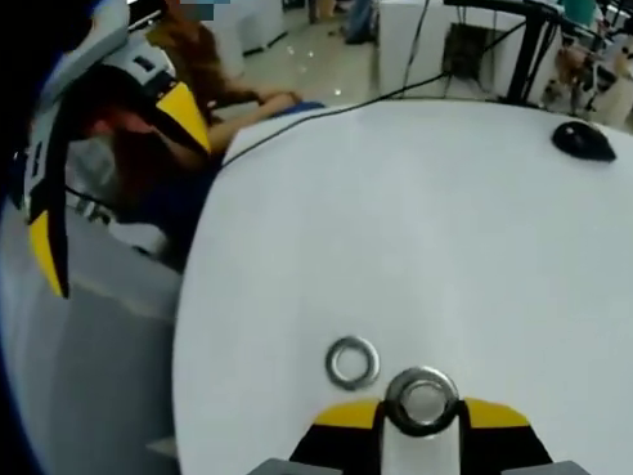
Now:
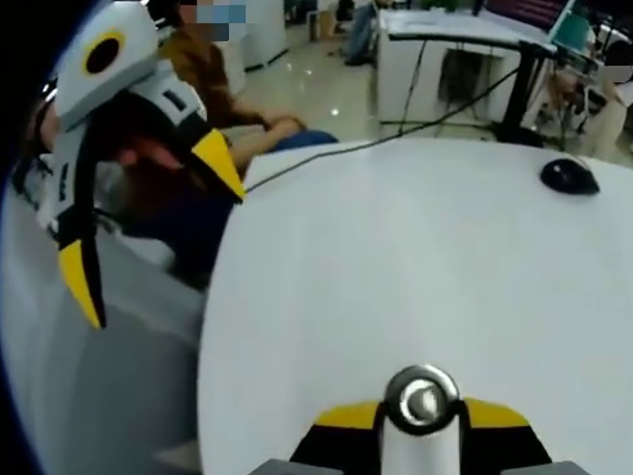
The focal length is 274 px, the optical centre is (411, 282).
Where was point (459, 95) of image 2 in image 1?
[464, 73]
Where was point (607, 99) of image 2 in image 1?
[617, 76]
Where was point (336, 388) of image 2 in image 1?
[318, 375]
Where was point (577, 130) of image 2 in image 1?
[585, 107]
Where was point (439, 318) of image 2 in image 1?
[440, 292]
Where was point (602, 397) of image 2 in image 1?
[626, 386]
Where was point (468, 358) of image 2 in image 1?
[475, 340]
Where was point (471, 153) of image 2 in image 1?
[476, 114]
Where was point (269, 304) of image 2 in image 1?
[247, 280]
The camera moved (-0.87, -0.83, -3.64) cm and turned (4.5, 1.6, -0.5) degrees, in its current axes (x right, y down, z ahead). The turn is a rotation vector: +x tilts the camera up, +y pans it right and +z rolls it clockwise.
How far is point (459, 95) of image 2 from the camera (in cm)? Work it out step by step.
Match in image 1: (464, 73)
Lens distortion: too large to triangulate
Depth ≈ 180.7 cm
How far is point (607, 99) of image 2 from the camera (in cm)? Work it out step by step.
Match in image 1: (617, 76)
Lens distortion: too large to triangulate
Depth ≈ 110.9 cm
